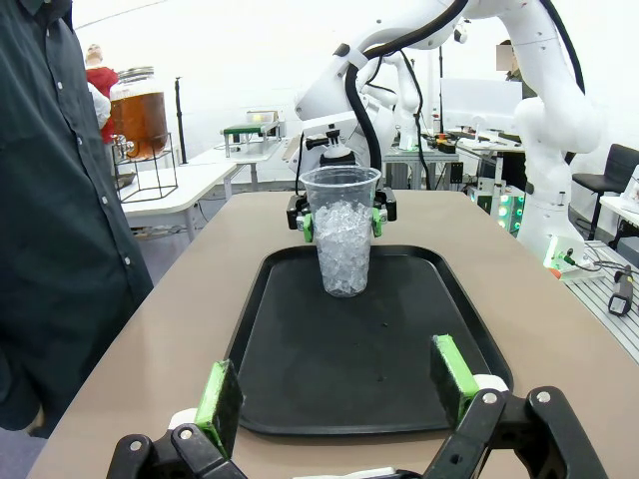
**The tray at [349, 369] vs the cup at [341, 235]: is the first one farther from the camera?
a. Yes
b. No**
b. No

**please estimate depth for the point at [438, 333]
a. 20.7 centimeters
b. 36.9 centimeters**
b. 36.9 centimeters

**From where this photo was taken, how far away is the point at [55, 289]?
a. 50.8 centimeters
b. 34.7 centimeters**
b. 34.7 centimeters

**Estimate the distance between the camera and the point at [567, 231].
a. 421.8 centimeters
b. 232.0 centimeters
c. 70.2 centimeters
d. 127.6 centimeters**
c. 70.2 centimeters

**What's the camera depth reading for the point at [64, 64]?
a. 76.2 centimeters
b. 16.1 centimeters
c. 35.0 centimeters**
c. 35.0 centimeters

